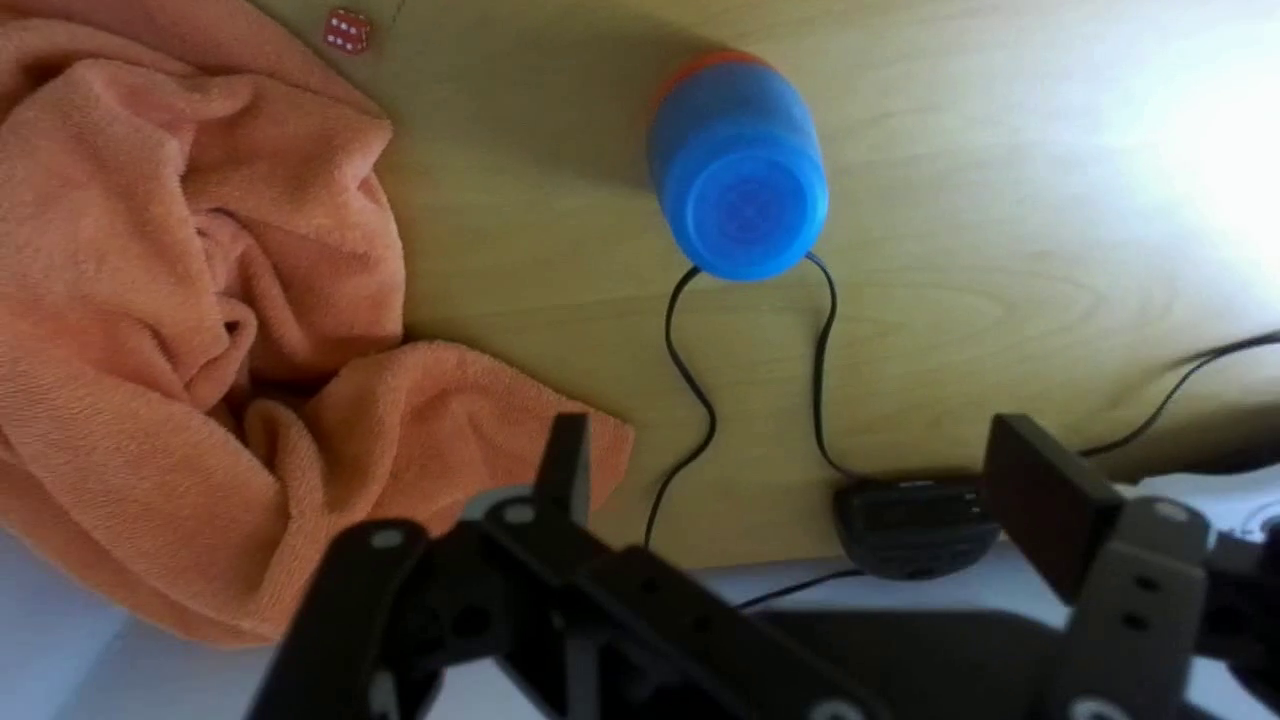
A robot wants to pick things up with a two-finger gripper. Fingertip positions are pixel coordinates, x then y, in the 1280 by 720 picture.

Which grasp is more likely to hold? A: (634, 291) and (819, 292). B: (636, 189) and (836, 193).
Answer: B

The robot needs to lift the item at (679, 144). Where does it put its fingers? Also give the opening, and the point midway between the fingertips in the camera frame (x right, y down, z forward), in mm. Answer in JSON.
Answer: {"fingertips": [[635, 172], [840, 172]], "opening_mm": 80, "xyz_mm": [37, -74, 287]}

